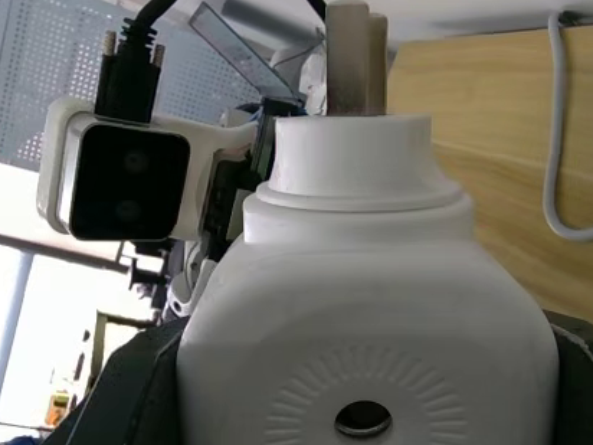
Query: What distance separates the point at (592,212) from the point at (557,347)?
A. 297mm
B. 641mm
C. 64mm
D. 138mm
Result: A
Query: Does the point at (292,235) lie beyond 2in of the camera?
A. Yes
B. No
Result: A
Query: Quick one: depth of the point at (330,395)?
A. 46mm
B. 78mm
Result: B
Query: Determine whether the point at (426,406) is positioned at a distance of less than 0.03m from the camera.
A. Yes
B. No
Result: B
